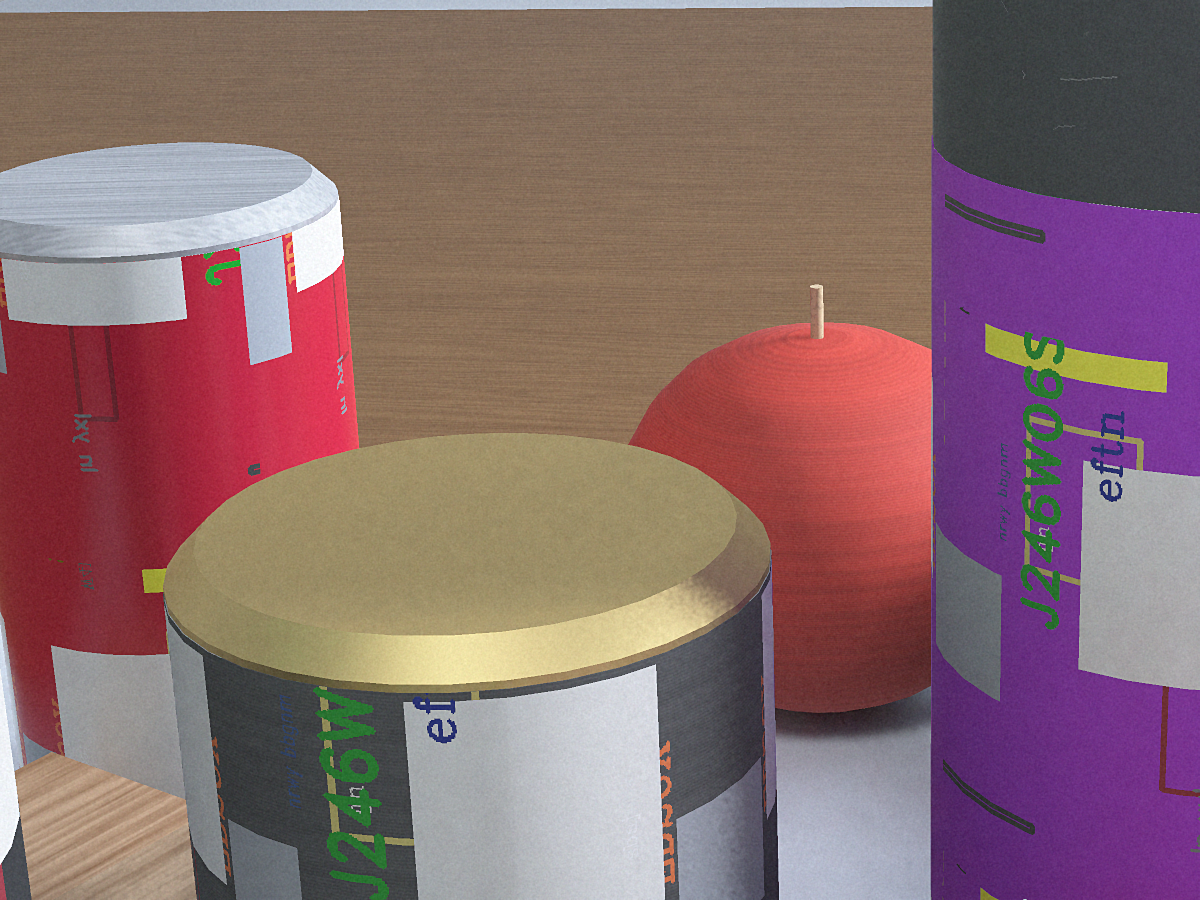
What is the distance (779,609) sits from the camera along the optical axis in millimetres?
468

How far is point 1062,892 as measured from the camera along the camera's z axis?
0.315 m

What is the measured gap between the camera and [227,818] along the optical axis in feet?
0.971

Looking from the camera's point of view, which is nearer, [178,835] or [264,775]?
[264,775]

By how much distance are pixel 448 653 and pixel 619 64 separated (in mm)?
4017

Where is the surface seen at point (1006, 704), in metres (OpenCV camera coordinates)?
(0.050, 0.032, 0.314)

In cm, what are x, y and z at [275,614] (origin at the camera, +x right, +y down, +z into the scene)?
(-3.7, 1.9, 28.6)

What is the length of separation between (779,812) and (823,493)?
5.9 centimetres

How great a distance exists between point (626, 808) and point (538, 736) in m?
0.015

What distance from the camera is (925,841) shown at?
45.4cm

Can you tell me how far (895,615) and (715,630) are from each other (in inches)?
7.25

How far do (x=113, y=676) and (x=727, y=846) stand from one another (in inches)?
6.35

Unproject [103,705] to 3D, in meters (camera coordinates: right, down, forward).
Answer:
(-0.084, 0.043, 0.431)

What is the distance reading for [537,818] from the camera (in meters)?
0.282

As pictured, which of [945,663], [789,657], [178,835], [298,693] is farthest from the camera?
[789,657]

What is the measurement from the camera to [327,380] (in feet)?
1.412

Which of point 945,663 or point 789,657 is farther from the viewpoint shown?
point 789,657

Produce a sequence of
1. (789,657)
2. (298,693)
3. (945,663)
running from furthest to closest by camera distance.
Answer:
(789,657)
(945,663)
(298,693)

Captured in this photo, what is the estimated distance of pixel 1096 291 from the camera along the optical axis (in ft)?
0.940

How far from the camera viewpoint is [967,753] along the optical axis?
32.4cm

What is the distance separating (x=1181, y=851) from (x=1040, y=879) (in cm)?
2.0

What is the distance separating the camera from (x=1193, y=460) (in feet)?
0.943
